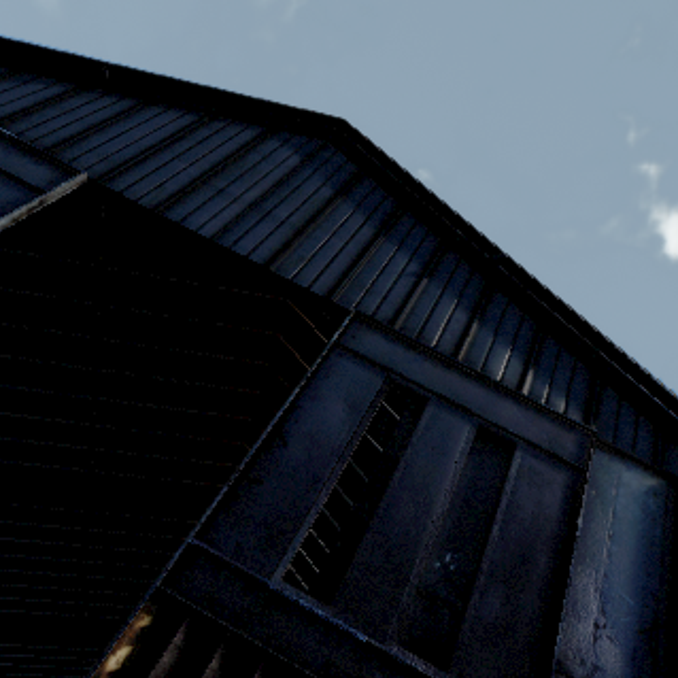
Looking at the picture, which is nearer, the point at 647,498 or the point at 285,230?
the point at 647,498

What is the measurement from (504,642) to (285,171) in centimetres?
1082

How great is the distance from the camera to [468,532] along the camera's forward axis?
9.43 m

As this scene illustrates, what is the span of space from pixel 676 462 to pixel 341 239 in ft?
24.5

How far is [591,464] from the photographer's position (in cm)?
1085

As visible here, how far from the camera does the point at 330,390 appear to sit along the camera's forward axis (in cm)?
1051

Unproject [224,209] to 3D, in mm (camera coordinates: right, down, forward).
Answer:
(-2256, -2528, 13597)

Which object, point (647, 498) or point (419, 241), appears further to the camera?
point (419, 241)

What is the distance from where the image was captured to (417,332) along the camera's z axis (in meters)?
12.5

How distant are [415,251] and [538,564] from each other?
23.8 feet

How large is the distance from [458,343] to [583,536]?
4.09 m

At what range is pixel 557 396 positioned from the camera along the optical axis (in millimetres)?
12253

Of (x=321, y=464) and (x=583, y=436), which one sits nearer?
(x=321, y=464)

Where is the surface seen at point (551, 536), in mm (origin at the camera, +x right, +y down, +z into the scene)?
(3041, 2835, 9606)

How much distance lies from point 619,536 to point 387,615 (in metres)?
4.26

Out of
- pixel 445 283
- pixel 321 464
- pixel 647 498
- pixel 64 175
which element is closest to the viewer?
pixel 321 464

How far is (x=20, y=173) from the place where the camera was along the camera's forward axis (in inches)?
485

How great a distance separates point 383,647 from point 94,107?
1274 centimetres

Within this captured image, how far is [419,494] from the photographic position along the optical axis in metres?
9.50

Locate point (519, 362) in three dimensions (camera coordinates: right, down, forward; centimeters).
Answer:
(335, 46, 1266)

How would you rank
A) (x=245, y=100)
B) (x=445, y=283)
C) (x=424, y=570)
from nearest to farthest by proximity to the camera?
(x=424, y=570) < (x=445, y=283) < (x=245, y=100)

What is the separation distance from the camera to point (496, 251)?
14724mm

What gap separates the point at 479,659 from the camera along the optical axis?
311 inches
